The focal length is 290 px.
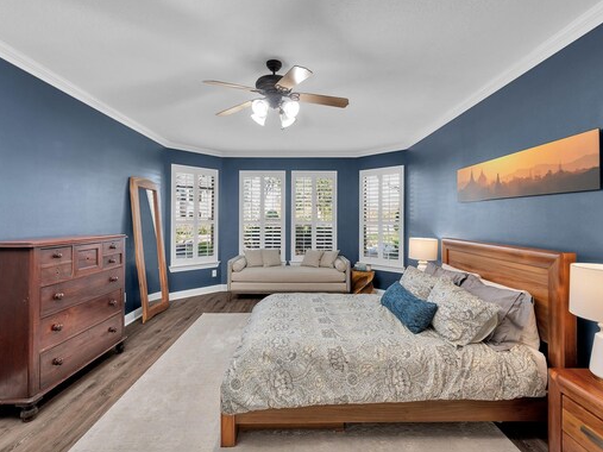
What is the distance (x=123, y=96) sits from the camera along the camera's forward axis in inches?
128

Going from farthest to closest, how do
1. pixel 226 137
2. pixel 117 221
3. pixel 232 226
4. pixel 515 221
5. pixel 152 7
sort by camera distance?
pixel 232 226 > pixel 226 137 > pixel 117 221 > pixel 515 221 > pixel 152 7

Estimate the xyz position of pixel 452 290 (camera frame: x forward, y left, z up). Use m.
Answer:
(2.32, -1.19, -0.51)

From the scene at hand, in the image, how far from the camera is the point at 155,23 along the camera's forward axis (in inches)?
77.3

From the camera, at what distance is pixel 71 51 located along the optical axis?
2355 millimetres

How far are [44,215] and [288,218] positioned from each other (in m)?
4.01

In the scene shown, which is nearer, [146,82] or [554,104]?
[554,104]

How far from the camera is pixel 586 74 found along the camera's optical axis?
1.95 meters

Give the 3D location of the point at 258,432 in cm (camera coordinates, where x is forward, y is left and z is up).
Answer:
(207, 30, -143)

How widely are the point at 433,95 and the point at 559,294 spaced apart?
7.37 feet

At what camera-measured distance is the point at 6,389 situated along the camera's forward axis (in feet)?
7.01

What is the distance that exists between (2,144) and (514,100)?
440 centimetres

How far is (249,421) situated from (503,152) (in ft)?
10.2

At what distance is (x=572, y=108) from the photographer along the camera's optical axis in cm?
205

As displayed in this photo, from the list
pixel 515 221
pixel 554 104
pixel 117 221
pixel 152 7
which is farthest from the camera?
pixel 117 221

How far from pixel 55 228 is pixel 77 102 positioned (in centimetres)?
142

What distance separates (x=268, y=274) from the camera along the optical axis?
5364 mm

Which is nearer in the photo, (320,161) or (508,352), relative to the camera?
(508,352)

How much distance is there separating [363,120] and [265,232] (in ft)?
10.2

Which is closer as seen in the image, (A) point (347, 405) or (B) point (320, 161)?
(A) point (347, 405)

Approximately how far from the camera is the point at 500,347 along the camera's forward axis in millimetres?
2065

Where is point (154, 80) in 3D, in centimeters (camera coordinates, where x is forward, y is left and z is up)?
(282, 145, 144)

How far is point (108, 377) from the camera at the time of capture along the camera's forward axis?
8.93 feet
